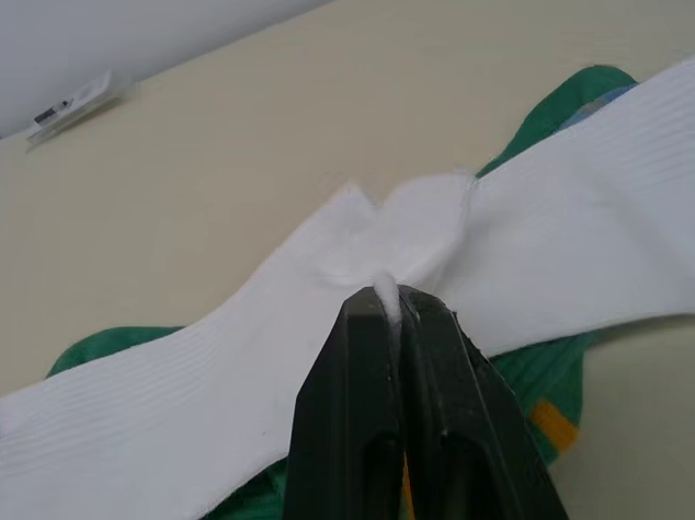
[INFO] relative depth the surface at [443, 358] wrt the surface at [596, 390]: -49 mm
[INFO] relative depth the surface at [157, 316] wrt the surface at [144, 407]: 48 mm
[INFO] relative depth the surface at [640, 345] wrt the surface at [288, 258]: -47 mm
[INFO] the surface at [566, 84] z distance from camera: 199 mm
